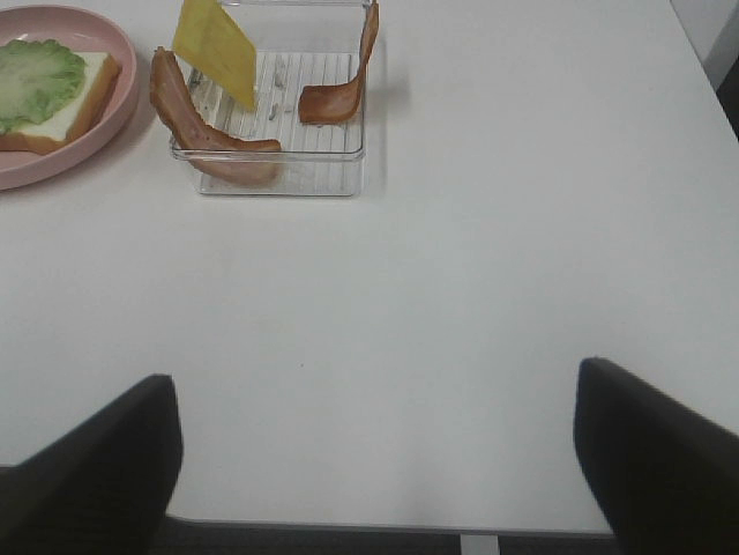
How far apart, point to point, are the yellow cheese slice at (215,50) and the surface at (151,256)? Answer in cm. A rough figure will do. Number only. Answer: 17
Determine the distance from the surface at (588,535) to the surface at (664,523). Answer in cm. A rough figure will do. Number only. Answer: 24
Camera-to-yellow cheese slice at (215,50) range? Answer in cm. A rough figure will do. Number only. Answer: 45
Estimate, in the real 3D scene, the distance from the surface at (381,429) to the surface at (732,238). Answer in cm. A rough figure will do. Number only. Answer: 28
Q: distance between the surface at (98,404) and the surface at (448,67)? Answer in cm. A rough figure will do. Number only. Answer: 38
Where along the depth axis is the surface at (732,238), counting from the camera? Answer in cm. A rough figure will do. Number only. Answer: 41
